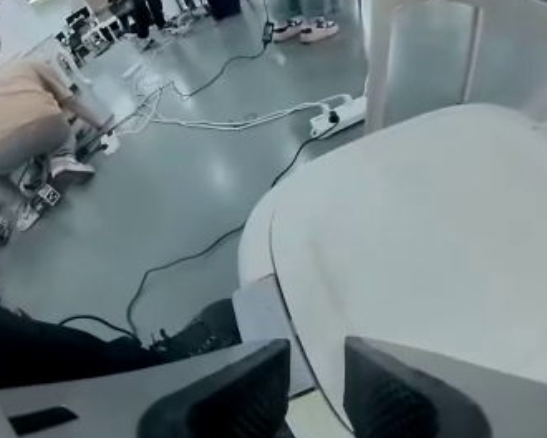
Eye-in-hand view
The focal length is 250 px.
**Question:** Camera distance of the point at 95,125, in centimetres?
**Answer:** Approx. 146.1 centimetres.

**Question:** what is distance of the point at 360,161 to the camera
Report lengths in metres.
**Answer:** Approx. 0.163 metres.

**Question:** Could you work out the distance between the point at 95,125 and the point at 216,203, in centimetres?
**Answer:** Approx. 133.0 centimetres.

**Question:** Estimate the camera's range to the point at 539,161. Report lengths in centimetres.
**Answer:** Approx. 12.1 centimetres.

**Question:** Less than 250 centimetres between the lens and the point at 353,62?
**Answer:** Yep.

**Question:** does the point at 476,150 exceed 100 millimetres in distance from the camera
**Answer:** Yep.

